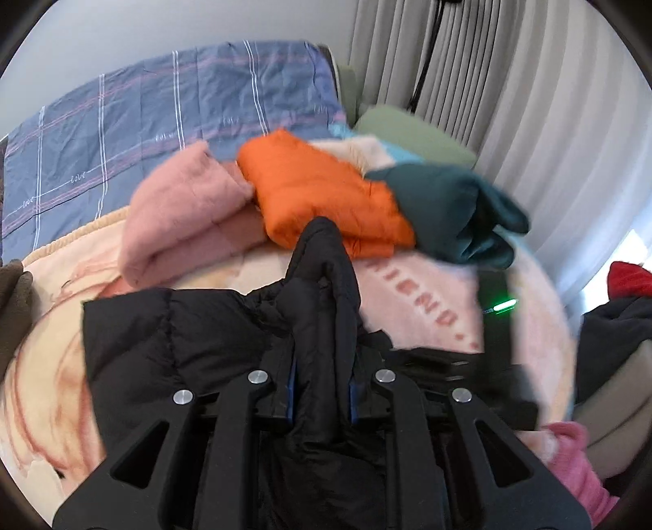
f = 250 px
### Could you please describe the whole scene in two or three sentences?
A black gripper is holding a black, puffy quilted item above a bed or similar soft surface covered with printed and blue bedding. Behind it lie bundled pink, orange and dark teal fabric items, with more fabric items at the sides. Pale curtains hang in the background on the right.

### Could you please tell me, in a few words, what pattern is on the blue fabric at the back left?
Checks with white and purplish lines

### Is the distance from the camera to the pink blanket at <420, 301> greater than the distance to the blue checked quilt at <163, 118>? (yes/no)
no

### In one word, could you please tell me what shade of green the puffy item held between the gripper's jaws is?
Black

